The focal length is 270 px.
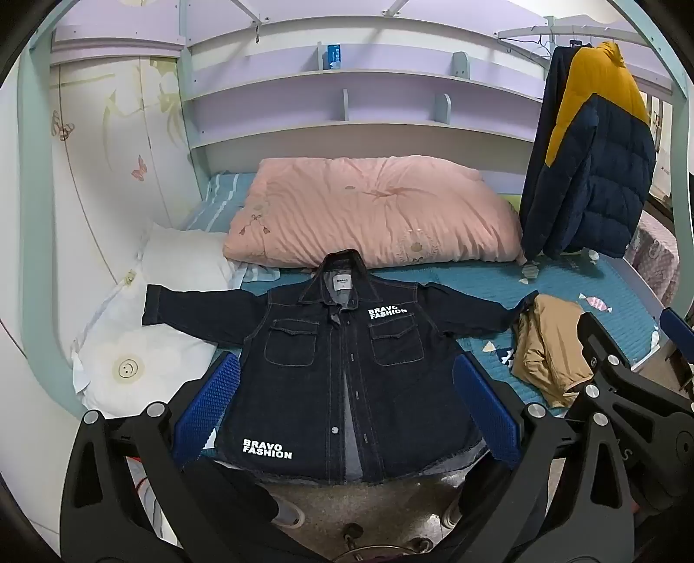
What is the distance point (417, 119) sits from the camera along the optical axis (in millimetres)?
1056

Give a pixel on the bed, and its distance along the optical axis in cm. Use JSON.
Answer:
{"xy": [560, 277], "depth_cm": 75.5}

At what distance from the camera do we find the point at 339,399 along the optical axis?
500 mm

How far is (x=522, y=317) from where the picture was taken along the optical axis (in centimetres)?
58.0

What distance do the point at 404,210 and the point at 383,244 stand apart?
123 mm

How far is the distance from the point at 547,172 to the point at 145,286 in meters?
1.205

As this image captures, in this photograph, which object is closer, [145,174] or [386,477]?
[386,477]

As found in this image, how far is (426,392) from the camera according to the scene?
1.643 ft

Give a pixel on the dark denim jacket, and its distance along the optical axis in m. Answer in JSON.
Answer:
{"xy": [343, 368], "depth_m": 0.559}

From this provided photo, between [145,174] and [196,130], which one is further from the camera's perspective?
[196,130]

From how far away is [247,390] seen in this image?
1.645 ft

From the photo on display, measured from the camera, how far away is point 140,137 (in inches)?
24.75

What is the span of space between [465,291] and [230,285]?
70.4 cm

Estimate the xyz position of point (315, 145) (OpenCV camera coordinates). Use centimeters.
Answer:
(-14.6, -60.5, 108.7)

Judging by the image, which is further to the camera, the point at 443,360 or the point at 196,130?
the point at 196,130

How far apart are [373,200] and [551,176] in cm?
54.0

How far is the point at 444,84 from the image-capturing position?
927 mm

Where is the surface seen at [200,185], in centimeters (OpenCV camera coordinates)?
(-73.3, -46.9, 111.8)

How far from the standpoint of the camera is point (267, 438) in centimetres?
42.9

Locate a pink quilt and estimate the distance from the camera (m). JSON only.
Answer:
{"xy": [372, 208], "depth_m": 0.765}
